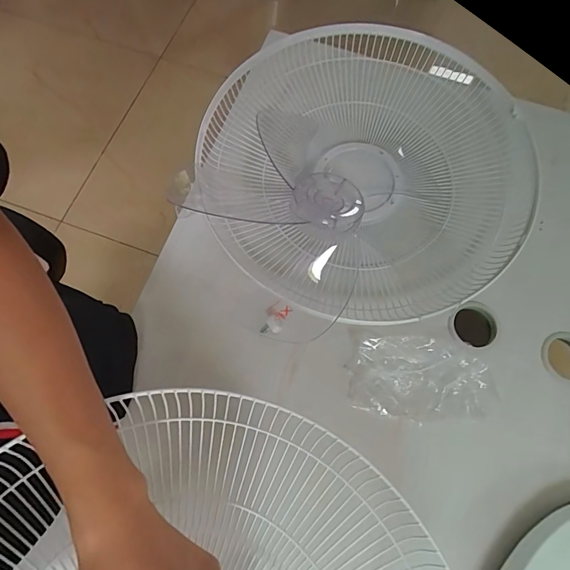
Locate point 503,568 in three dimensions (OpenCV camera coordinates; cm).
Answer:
(23.9, 31.0, 43.8)

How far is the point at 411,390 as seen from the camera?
1.623ft

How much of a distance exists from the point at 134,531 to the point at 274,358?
0.946 feet

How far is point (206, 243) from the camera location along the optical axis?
1.737 ft

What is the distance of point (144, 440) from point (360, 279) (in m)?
0.335

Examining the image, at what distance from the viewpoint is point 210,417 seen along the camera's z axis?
34.8 centimetres

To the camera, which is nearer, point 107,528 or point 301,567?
point 107,528

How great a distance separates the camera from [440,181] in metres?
0.612

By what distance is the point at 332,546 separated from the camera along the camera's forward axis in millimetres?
334

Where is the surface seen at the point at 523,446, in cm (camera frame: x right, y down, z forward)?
(29.5, 19.9, 49.3)

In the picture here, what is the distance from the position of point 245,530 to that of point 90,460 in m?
0.152

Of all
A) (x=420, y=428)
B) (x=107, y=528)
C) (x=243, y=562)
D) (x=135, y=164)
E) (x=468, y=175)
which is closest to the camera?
(x=107, y=528)

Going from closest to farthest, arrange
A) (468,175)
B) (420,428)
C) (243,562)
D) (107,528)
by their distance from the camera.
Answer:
(107,528) < (243,562) < (420,428) < (468,175)

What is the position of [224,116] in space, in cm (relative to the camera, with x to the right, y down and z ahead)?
(-8.7, -24.2, 57.3)

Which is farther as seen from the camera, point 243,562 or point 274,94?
point 274,94

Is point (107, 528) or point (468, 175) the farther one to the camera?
point (468, 175)

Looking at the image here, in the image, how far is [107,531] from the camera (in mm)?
252

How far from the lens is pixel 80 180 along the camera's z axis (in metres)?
1.695

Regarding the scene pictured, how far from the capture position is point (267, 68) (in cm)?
59.9

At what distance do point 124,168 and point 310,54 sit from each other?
1.263 metres

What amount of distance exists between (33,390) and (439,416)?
0.438 metres

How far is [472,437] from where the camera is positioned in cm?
49.4

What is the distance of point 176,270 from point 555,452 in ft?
1.755
